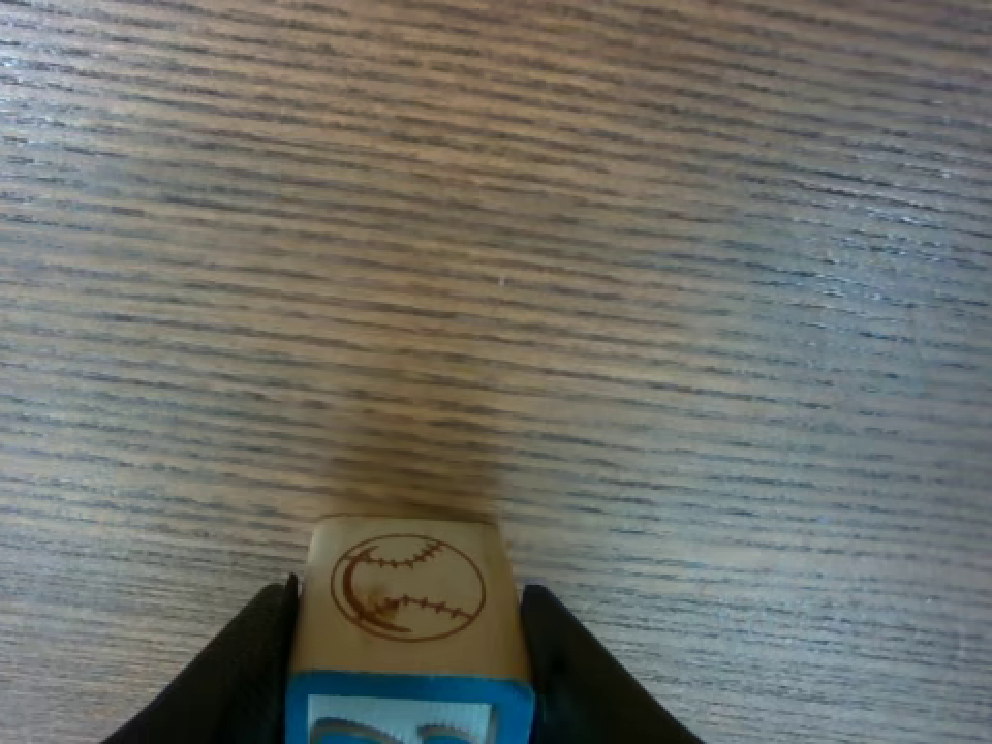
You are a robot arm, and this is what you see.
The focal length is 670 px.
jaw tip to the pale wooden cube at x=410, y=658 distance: 0.7 in
